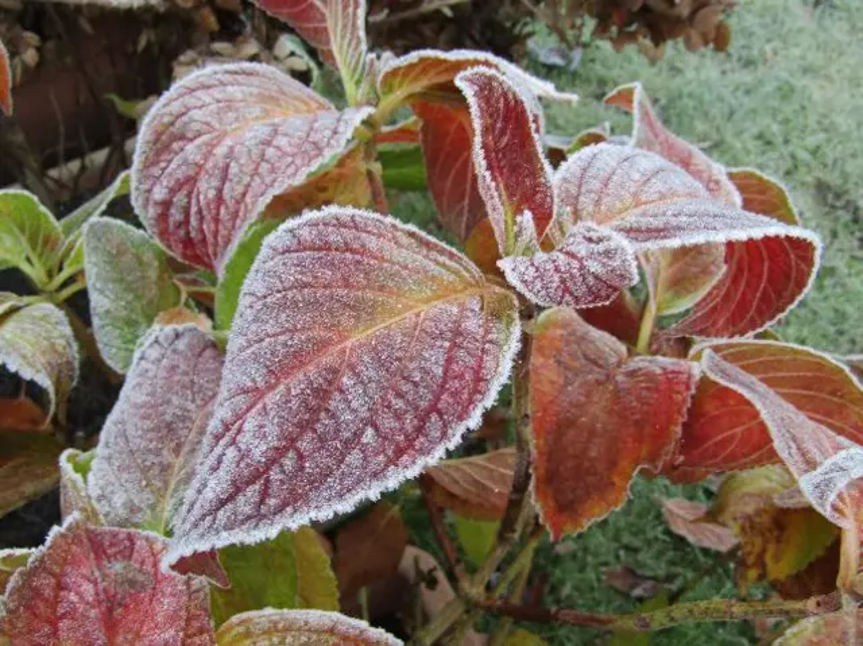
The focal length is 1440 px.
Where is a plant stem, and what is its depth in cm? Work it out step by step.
Position in the image: (670, 614)
Endpoints: (487, 611), (840, 606)
Span in pixels = √((840 - 487)² + (611 - 606)²) = 353 px
True span ≈ 12.6 cm
Depth = focal length · true span / span in pixels = 1440 · 12.6 / 353 = 51.4 cm
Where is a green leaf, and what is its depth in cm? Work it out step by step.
Position in the image: (124, 286)
Endpoints: (119, 220), (127, 368)
Span in pixels = √((127 - 119)² + (368 - 220)²) = 148 px
True span ≈ 6.2 cm
Depth = focal length · true span / span in pixels = 1440 · 6.2 / 148 = 60.3 cm
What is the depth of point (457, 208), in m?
0.635
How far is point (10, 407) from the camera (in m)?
0.653
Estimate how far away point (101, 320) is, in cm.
59.9
